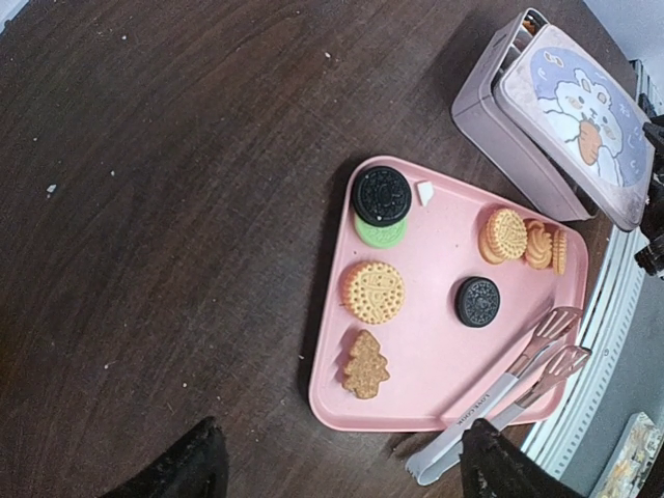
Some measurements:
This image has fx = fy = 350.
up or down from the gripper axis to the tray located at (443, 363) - Down.
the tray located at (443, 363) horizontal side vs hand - Right.
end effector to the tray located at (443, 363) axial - 0.166m.
